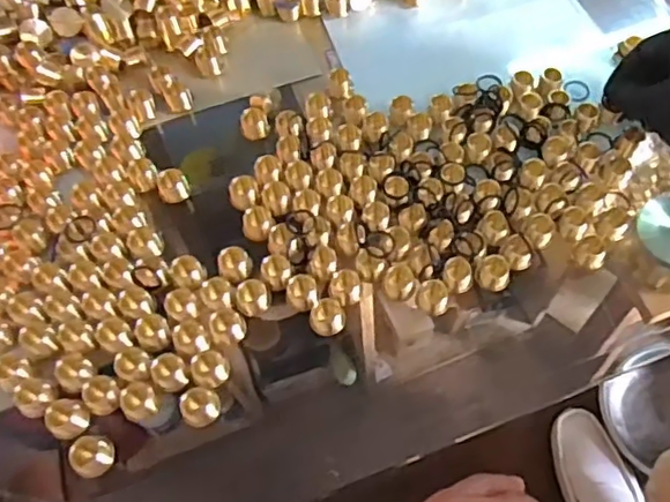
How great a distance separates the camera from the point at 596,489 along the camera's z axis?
757 mm

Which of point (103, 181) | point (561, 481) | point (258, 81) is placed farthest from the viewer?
point (561, 481)

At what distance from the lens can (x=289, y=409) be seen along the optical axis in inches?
32.63

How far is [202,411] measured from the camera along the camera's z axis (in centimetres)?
38.4

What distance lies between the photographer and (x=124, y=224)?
0.44 metres

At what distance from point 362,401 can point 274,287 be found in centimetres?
46.4

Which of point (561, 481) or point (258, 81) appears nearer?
point (258, 81)

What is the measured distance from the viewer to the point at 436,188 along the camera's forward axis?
0.43 meters

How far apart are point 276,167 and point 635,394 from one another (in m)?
0.64

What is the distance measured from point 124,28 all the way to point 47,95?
0.08m

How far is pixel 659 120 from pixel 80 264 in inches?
15.01

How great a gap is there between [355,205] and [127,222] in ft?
0.49

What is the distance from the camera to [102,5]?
498 millimetres

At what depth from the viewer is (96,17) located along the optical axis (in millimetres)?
495

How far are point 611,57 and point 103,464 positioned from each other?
1.480 ft

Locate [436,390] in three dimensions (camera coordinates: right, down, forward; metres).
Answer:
(0.135, 0.180, 0.863)

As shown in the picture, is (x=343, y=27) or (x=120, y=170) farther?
(x=343, y=27)

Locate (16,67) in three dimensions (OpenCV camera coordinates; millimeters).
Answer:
(-233, -138, 491)

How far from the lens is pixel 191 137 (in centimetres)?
89.7

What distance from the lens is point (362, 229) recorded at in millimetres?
427

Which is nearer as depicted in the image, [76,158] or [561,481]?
[76,158]

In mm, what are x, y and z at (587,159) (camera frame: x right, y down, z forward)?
(176, -64, 434)

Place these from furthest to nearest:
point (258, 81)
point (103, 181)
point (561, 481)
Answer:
point (561, 481)
point (258, 81)
point (103, 181)
